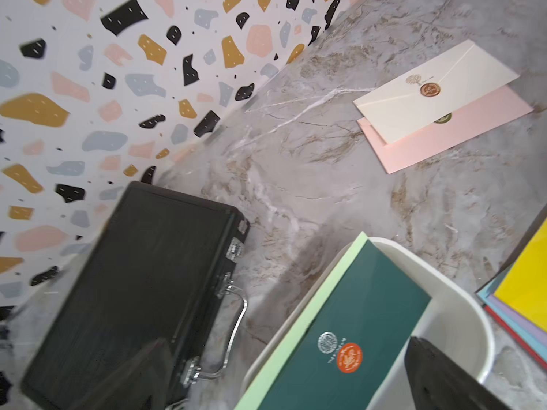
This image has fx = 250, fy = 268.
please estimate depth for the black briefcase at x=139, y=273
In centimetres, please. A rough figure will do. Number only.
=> 34
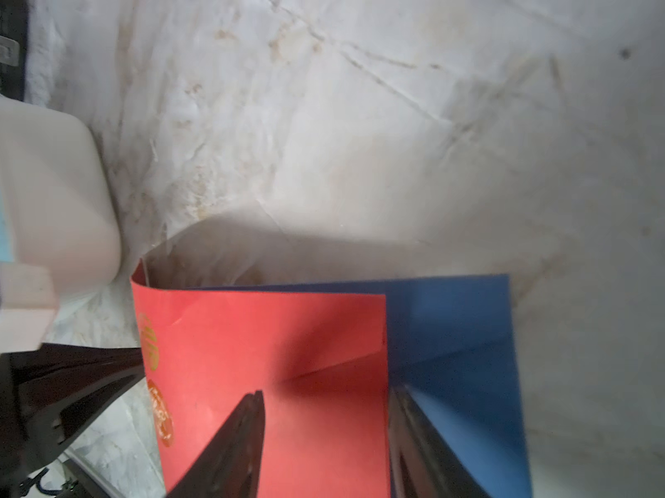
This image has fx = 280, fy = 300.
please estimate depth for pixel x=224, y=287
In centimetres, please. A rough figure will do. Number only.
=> 16
